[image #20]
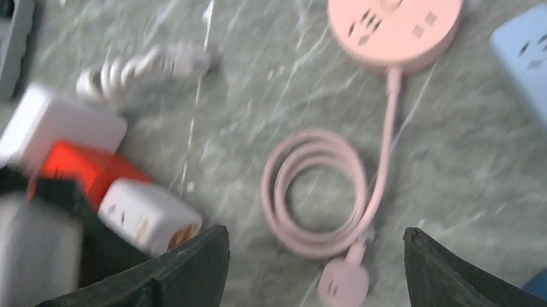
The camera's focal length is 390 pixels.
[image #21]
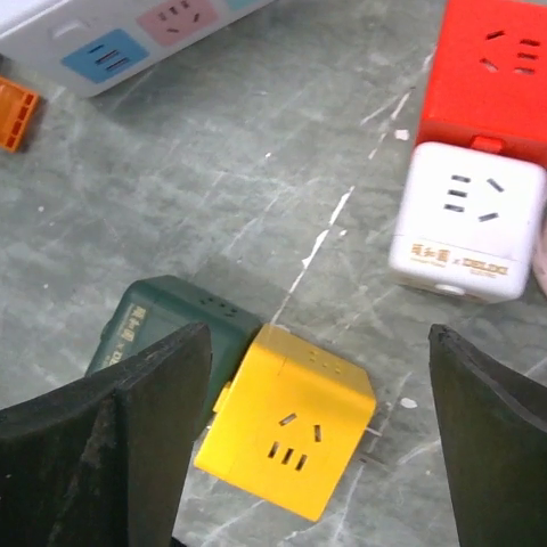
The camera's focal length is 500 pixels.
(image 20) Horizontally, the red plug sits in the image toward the left.
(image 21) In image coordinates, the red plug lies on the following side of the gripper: right.
